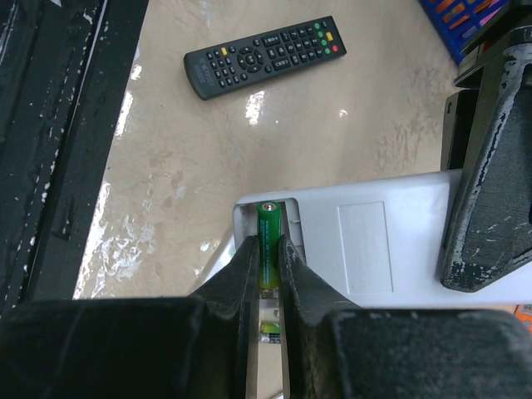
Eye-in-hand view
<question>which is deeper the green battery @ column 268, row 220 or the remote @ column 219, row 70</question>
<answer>the remote</answer>
